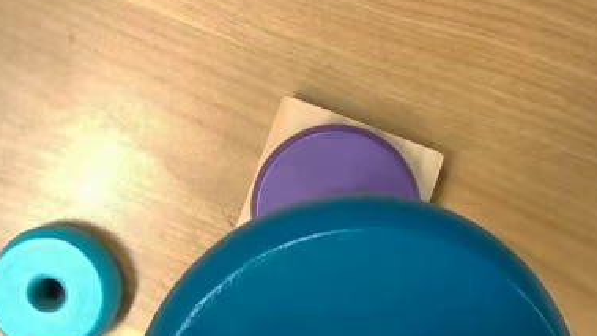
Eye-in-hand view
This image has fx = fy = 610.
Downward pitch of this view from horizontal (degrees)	86 deg
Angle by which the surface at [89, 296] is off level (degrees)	2 deg
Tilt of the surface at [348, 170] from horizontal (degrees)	1 deg
